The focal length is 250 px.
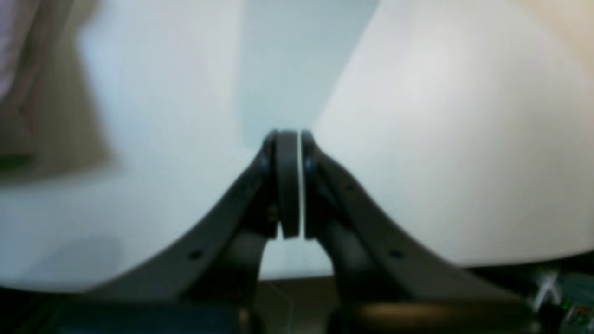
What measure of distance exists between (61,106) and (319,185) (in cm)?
19.8

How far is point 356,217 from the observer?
6.8cm

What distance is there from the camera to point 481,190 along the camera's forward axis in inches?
12.16

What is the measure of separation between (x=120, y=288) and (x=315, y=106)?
21.6 centimetres

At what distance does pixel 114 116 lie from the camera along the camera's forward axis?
18.5cm

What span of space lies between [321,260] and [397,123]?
16.2 cm

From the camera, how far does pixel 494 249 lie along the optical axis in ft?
1.017

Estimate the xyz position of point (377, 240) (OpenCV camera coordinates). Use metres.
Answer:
(0.019, 0.017, 0.061)

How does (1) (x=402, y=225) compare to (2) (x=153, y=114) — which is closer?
(2) (x=153, y=114)

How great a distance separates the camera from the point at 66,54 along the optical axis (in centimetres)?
17.7

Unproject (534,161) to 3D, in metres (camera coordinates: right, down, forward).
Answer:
(0.326, -0.008, 0.346)

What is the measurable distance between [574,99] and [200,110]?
54.4cm

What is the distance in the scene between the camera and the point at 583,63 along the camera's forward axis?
0.405m

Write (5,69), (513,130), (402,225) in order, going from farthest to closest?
(513,130) > (402,225) > (5,69)

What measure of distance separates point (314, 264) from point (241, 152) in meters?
0.120

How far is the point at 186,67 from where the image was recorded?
0.205 metres

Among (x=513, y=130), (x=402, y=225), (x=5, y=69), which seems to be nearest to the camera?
(x=5, y=69)

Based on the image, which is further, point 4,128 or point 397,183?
point 397,183

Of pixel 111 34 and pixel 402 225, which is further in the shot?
pixel 402 225

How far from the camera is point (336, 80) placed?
0.825 ft

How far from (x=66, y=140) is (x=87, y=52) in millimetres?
66

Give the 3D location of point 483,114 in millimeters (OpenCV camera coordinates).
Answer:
(236, -67, 321)

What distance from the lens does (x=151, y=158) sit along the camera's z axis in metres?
0.191
